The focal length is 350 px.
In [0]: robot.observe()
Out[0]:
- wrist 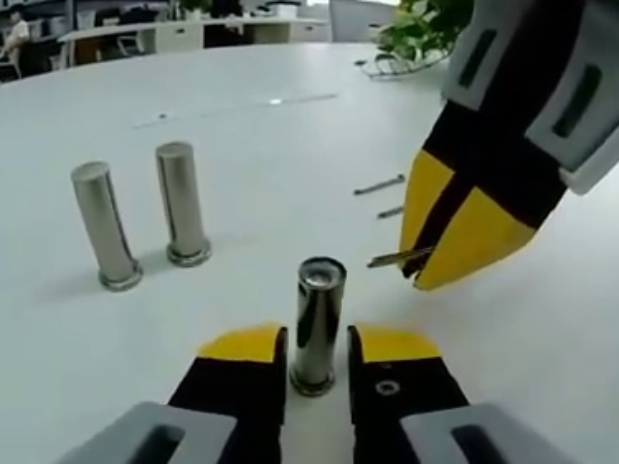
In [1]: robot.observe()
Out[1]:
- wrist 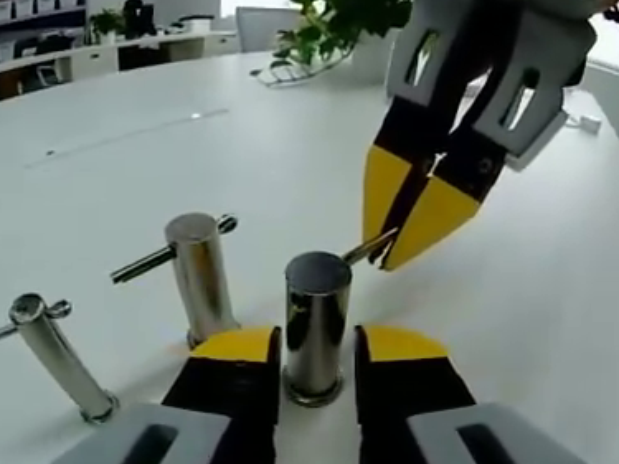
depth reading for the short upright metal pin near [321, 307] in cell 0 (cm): 9.9
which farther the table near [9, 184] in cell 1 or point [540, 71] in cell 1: table near [9, 184] in cell 1
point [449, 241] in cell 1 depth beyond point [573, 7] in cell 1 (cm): 15.2
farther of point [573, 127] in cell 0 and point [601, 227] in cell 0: point [601, 227] in cell 0
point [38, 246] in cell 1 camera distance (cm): 19.0
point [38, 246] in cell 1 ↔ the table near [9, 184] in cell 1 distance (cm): 14.3
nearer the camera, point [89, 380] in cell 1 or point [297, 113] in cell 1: point [89, 380] in cell 1
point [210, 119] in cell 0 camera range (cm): 37.4
